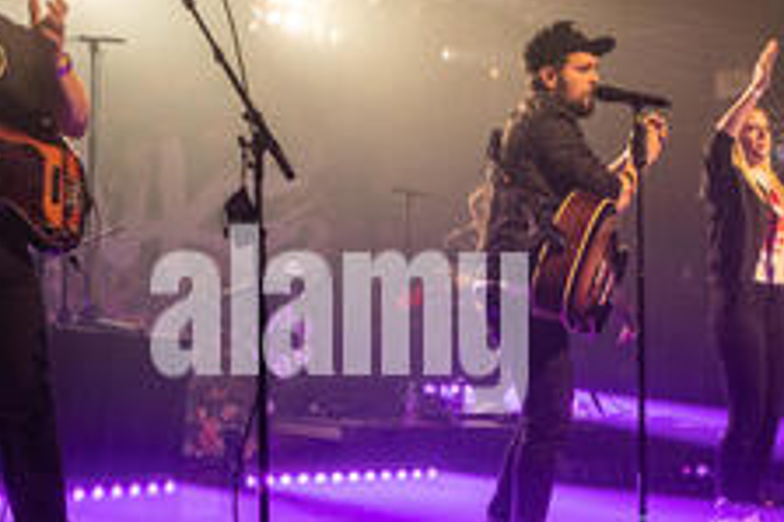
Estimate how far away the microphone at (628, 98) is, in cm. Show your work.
Edge pixels: (594, 90), (671, 106)
Physical size parallel to the image plane ≈ 28.0 cm
Size in pixels = √((671 - 594)² + (106 - 90)²) = 79 px
Focal length ≈ 1140 px
Distance from the camera = focal length · physical size / size in pixels = 1140 · 28.0 / 79 = 404.1 cm
